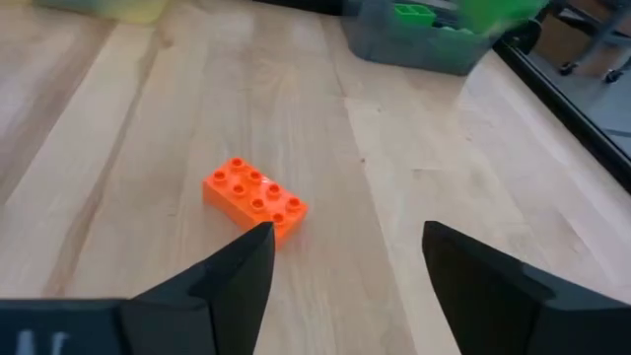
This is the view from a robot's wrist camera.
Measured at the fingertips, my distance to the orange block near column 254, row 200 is 0.098 m.
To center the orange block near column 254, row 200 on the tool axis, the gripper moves 0.048 m to the left and 0.024 m down.
